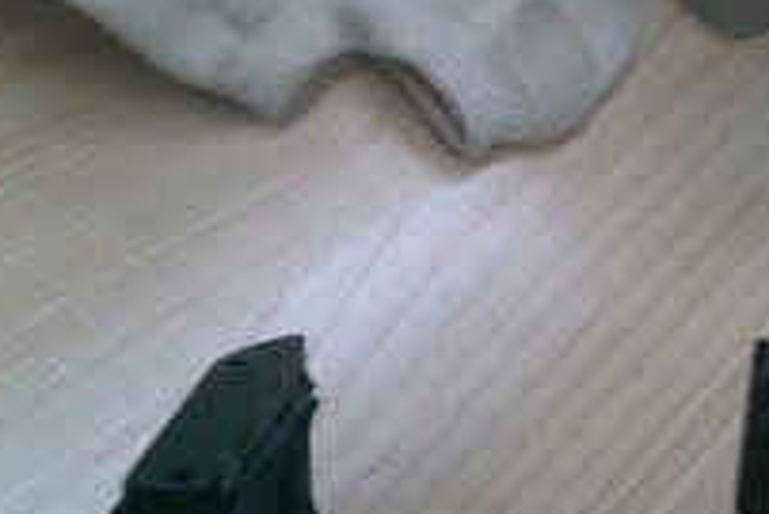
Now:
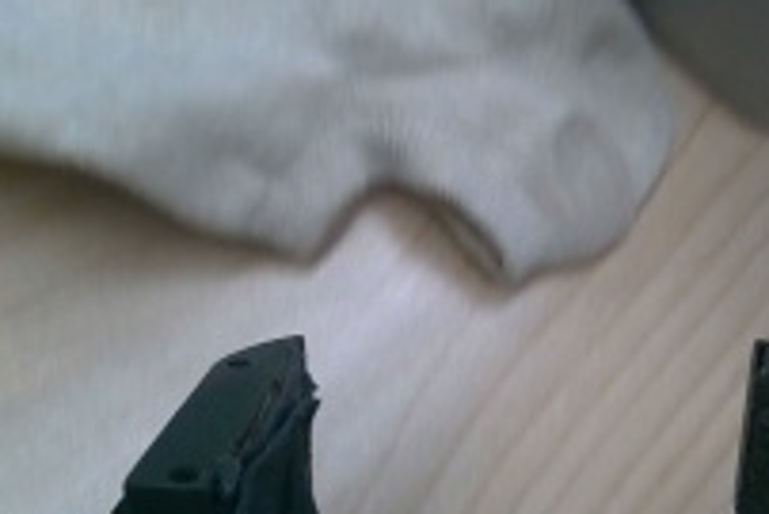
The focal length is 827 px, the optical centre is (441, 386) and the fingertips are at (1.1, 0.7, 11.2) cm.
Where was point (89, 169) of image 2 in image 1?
out of view
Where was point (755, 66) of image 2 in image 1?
out of view
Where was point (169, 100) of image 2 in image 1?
out of view
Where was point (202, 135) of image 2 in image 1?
out of view
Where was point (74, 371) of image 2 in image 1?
[47, 206]
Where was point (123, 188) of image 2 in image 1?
[99, 23]
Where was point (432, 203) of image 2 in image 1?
[400, 74]
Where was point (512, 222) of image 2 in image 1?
[475, 97]
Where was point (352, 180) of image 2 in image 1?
[323, 46]
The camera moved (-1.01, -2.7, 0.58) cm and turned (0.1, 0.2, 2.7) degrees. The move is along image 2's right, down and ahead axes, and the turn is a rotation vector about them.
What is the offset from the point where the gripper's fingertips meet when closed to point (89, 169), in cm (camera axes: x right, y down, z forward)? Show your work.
Match in image 1: out of view, so can't triangulate
Depth ≈ 14.5 cm
Right of the camera = (x − centre x) × depth ÷ focal length = (89 − 441) × 14.5 ÷ 827 = -6.2 cm
Down from the camera = (y − centre y) × depth ÷ focal length = (169 − 386) × 14.5 ÷ 827 = -3.8 cm
From the fingertips = (right, down, depth) − fingertips = (-6.2, -3.8, 14.5) − (1.1, 0.7, 11.2) = (-7.3, -4.5, 3.3) cm
If I closed now, would that point be between the fingertips? no
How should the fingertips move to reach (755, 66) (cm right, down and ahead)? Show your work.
Match in image 1: out of view, so can't triangulate
Depth ≈ 17.7 cm
Right of the camera = (x − centre x) × depth ÷ focal length = (755 − 441) × 17.7 ÷ 827 = 6.7 cm
Down from the camera = (y − centre y) × depth ÷ focal length = (66 − 386) × 17.7 ÷ 827 = -6.8 cm
From the fingertips = (right, down, depth) − fingertips = (6.7, -6.8, 17.7) − (1.1, 0.7, 11.2) = (5.6, -7.5, 6.5) cm
If I closed now, would that point be between the fingertips? no
